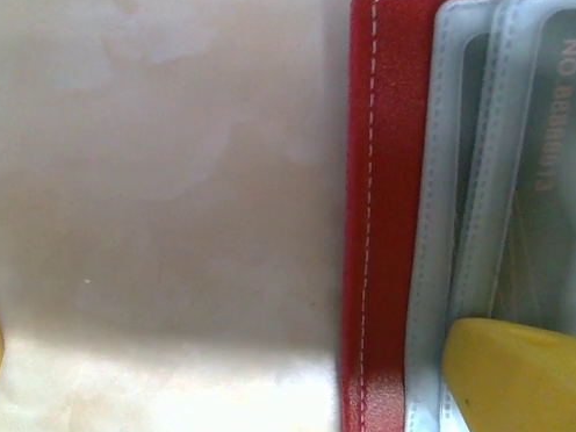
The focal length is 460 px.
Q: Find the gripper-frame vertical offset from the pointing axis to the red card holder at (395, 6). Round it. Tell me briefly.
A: It's 6 cm up in the gripper's frame.
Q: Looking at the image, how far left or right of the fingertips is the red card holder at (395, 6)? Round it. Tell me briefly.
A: Maybe 3 cm right.
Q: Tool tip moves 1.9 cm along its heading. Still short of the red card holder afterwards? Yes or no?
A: no
